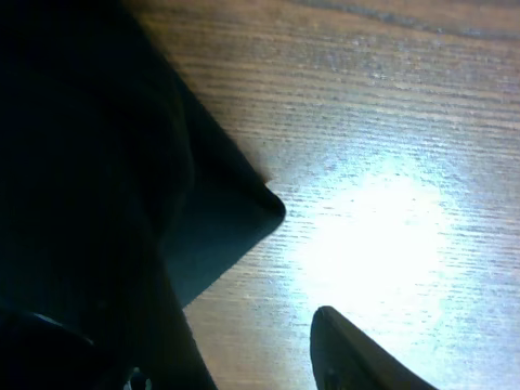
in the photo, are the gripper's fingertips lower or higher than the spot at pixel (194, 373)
higher

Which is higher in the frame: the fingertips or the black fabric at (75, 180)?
the black fabric at (75, 180)

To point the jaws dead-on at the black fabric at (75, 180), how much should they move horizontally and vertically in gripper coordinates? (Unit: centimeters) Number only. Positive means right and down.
-5.4, -2.6

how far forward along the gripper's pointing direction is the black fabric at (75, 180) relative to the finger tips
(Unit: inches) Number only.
1.5

